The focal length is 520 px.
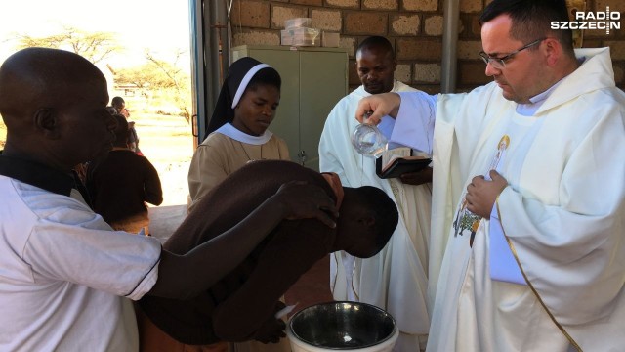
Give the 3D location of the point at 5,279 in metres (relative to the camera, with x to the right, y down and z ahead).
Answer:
(-0.67, 0.22, 1.13)

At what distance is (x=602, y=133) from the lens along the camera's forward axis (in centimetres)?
174

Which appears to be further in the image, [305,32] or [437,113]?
[305,32]

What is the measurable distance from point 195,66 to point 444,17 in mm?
3243

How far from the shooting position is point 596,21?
665cm

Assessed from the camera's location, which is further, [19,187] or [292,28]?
[292,28]

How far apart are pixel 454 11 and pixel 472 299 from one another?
527cm

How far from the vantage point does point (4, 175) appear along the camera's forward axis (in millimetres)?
1160

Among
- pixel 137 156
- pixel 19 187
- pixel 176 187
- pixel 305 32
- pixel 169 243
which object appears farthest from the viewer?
pixel 176 187

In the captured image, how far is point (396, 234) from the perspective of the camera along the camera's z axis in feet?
10.6

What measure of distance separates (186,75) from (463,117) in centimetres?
583

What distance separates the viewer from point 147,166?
3865 millimetres

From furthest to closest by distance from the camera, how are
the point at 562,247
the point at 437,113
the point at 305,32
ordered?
the point at 305,32 → the point at 437,113 → the point at 562,247

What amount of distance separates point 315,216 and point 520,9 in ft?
4.16

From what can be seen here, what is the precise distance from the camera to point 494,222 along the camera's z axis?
1928mm

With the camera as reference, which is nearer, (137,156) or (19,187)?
(19,187)

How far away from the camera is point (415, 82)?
6965mm

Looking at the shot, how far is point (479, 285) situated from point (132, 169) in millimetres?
2615

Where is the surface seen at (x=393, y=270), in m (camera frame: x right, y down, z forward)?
(0.50, 0.59, 3.24)

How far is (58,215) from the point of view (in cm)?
112

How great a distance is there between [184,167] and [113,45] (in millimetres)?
2384

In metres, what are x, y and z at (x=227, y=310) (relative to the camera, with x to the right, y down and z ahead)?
(-0.22, 0.34, 1.33)

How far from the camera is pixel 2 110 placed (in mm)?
1189
